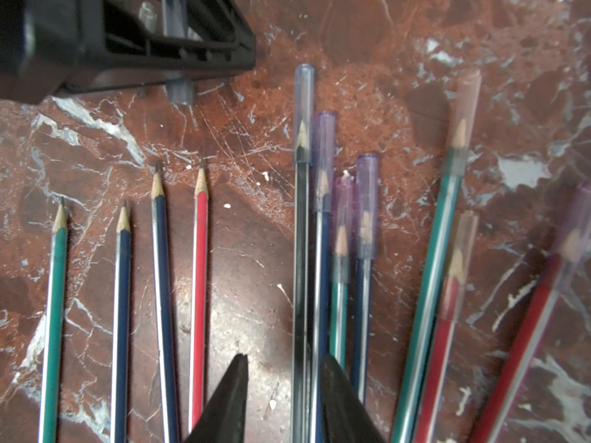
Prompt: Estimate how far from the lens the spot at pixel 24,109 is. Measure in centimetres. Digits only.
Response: 14.8

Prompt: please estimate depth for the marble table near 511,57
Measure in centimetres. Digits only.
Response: 12.4

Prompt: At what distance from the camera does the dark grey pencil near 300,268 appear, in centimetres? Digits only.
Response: 12.2

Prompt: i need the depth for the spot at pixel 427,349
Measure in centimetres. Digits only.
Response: 11.7

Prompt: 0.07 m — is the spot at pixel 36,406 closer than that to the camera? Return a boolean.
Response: False

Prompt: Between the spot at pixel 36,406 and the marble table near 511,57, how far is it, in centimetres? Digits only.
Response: 30.8

